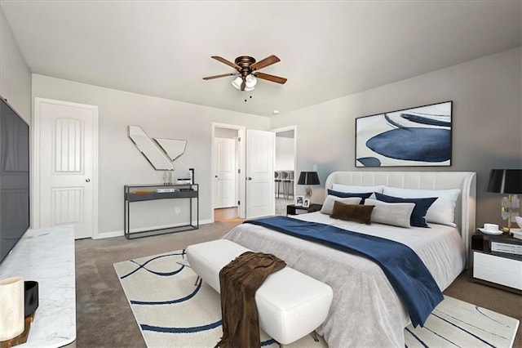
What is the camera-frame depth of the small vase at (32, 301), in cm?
100.0
